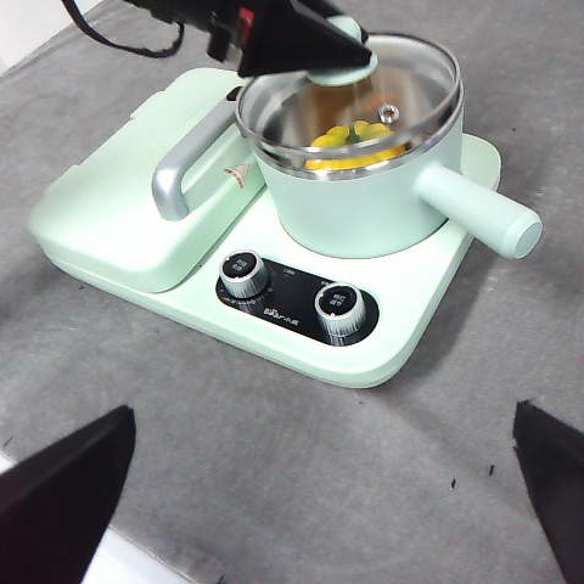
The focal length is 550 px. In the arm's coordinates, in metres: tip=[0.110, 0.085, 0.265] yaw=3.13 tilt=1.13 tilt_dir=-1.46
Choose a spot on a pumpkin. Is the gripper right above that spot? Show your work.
Pumpkin: pixel (335, 136)
Going straight down, the gripper lands: below the picture
Error right in the picture ~ -0.016 m
Error up in the picture ~ 0.276 m
Picture right, in the arm's axes = (cos(yaw), sin(yaw)) = (cos(3.13), sin(3.13)) = (-1.000, 0.012)
Picture up, in the arm's axes = (-sin(yaw), cos(yaw)) = (-0.012, -1.000)
Move = error right * picture right + error up * picture up = -0.016 * (-1.000, 0.012) + 0.276 * (-0.012, -1.000) = (0.013, -0.276) m
New position = tip + move = (0.110, 0.085) + (0.013, -0.276) = (0.123, -0.191) m
Distance to move = sqrt(0.013**2 + (-0.276)**2) = 0.276 m
Lined up (within 0.02 m)? 0.276 >= 0.02, so no
